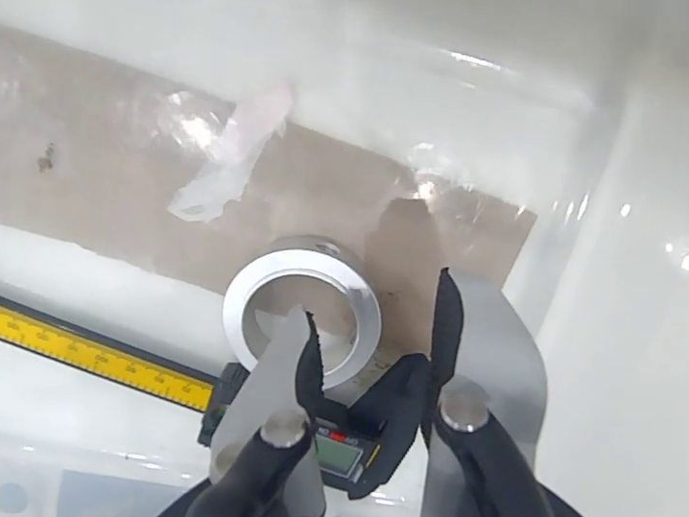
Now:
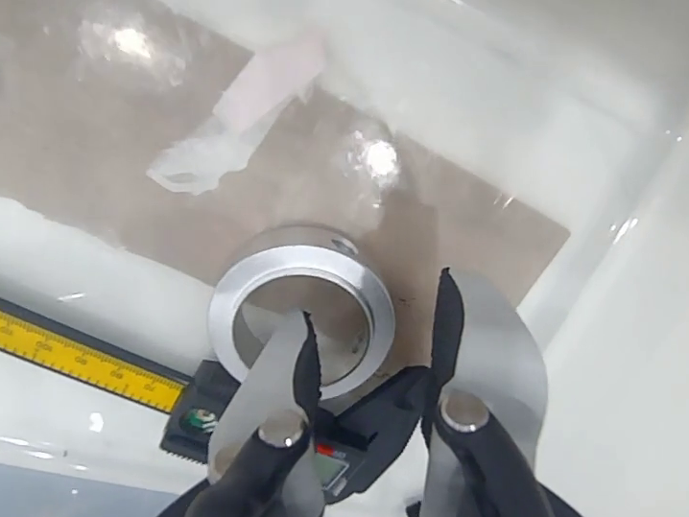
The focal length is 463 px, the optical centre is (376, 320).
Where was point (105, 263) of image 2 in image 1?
[144, 286]
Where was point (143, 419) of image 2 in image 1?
[184, 419]
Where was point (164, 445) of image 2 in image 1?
[201, 440]
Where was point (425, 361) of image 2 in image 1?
[424, 350]
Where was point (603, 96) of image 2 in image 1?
[539, 91]
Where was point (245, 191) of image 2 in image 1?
[245, 214]
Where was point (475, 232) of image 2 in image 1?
[447, 226]
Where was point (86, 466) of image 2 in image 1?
[144, 467]
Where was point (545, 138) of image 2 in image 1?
[494, 135]
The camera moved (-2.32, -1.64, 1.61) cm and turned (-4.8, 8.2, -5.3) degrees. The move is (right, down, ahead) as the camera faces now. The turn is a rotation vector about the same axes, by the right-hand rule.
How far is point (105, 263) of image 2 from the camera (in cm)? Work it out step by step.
In image 1: (144, 286)
Lens distortion: small
Without the rotation = (144, 286) rotated by (4.8, -8.2, 5.3) degrees = (57, 215)
Parallax in x = 57 - 105 = -48 px
Pixels from centre = 57 - 376 = -319 px
Depth = (focal length · move right - pixels from centre · move ahead) / parallax = (463 · (-2.32) - (-319) · 1.61) / (-48) = (-1074.16 - (-513.59)) / (-48) = -560.57 / (-48) = 11.7 cm
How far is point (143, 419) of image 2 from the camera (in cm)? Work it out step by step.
In image 1: (184, 419)
Lens distortion: small
Without the rotation = (184, 419) rotated by (4.8, -8.2, 5.3) degrees = (97, 363)
Parallax in y = 363 - 419 = -56 px
Pixels from centre = 363 - 320 = 43 px
Depth = (focal length · move down - pixels from centre · move ahead) / parallax = (463 · (-1.64) - 43 · 1.61) / (-56) = (-759.32 - 69.23) / (-56) = -828.55 / (-56) = 14.8 cm
